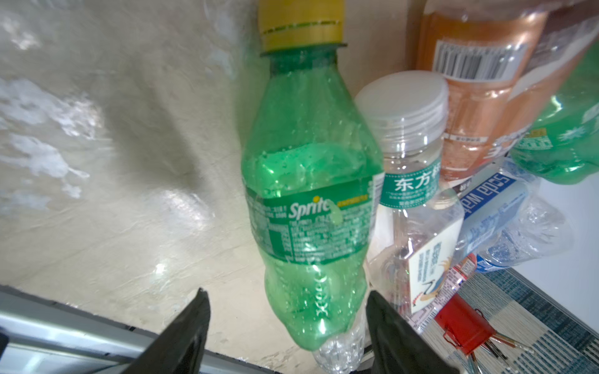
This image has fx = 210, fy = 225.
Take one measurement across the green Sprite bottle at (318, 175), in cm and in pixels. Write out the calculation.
Actual size ≈ 5.6 cm
Edges: (242, 175), (382, 175)
Size in the image = 382 - 242 = 140 px
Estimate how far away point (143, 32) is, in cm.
7.4
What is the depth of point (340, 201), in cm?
8.0
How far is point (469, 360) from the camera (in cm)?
49.8
